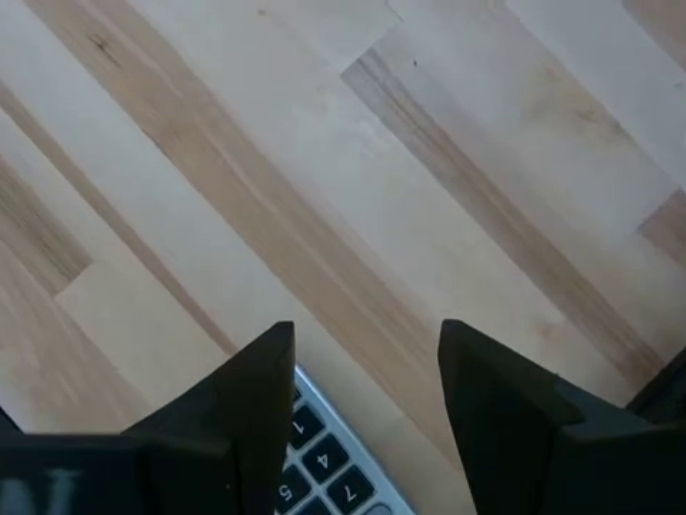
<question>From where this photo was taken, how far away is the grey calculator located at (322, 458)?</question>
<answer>0.203 metres.</answer>
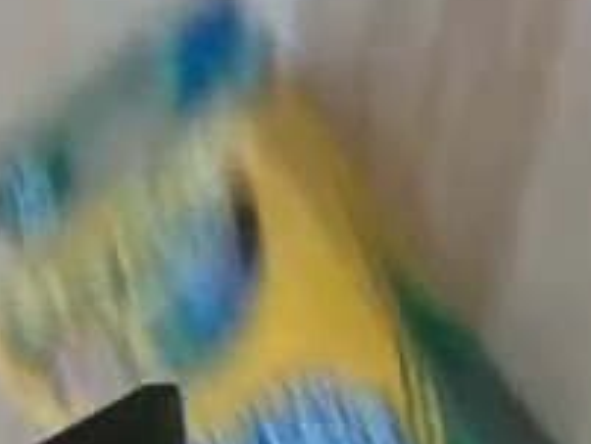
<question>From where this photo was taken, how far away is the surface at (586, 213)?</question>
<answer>0.165 metres.</answer>
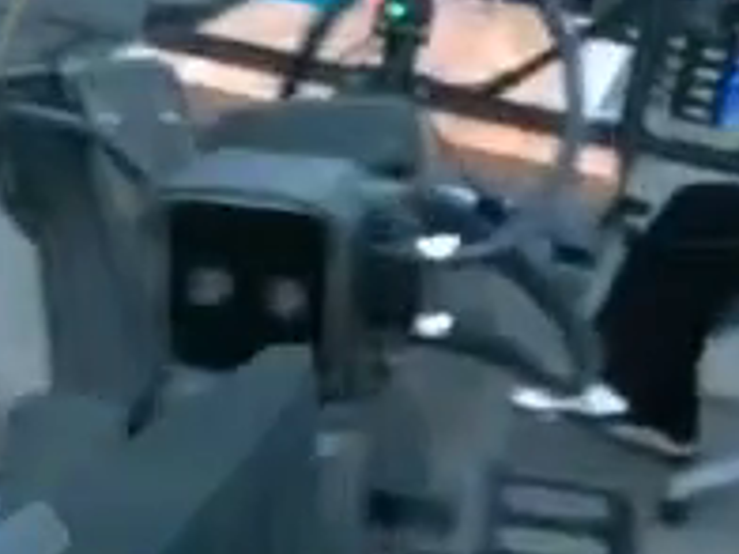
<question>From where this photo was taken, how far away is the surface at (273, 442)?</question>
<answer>0.089 metres.</answer>
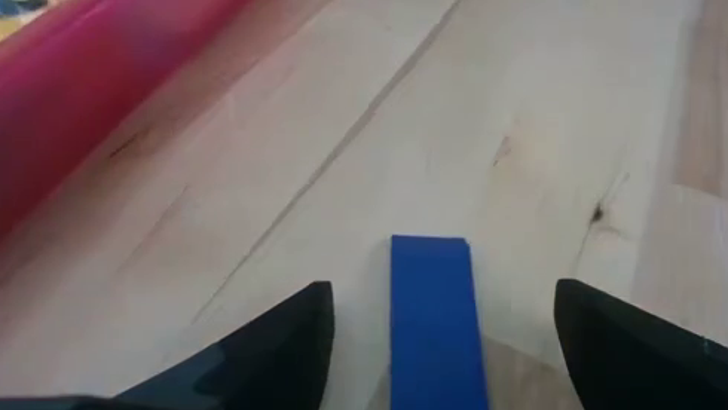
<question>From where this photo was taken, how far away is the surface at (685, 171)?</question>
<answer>0.142 metres.</answer>
